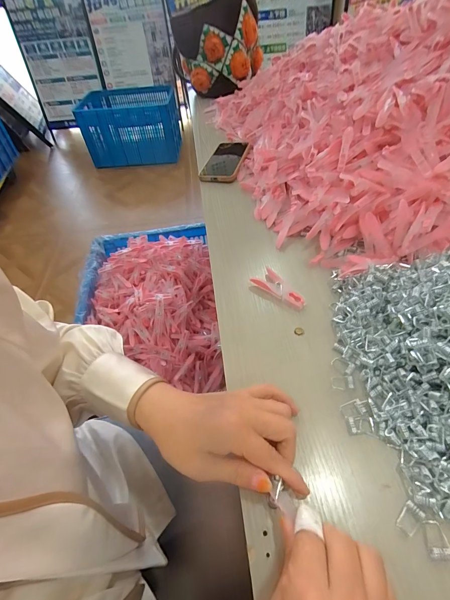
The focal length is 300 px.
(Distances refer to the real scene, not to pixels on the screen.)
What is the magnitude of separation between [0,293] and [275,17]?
2758 millimetres

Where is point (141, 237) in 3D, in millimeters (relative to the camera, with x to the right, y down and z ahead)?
(-275, -204, 984)

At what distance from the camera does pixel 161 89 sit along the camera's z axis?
6.979ft

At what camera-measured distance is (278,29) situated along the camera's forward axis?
2.108 metres

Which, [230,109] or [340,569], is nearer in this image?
[340,569]

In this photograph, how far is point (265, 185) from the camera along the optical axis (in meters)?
0.525

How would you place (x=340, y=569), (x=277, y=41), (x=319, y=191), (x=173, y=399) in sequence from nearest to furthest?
(x=340, y=569)
(x=173, y=399)
(x=319, y=191)
(x=277, y=41)

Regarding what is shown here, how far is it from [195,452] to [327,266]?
0.298m

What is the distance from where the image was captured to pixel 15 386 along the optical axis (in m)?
0.231

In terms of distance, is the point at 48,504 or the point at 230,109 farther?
the point at 230,109

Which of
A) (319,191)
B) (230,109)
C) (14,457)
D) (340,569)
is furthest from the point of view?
(230,109)

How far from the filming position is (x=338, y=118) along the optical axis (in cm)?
50.6

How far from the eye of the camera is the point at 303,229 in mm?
465

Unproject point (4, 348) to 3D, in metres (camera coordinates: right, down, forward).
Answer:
(-0.170, 0.038, 0.231)

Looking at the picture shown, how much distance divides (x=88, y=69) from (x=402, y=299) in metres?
2.787

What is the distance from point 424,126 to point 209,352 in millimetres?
608

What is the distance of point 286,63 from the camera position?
28.52 inches

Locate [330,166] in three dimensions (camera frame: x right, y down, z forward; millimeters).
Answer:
(166, -211, 474)

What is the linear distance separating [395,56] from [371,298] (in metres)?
0.473

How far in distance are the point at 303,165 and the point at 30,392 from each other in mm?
487

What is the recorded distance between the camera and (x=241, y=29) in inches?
32.66

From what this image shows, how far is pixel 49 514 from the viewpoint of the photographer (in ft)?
0.685

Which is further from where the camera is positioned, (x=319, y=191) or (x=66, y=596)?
(x=319, y=191)
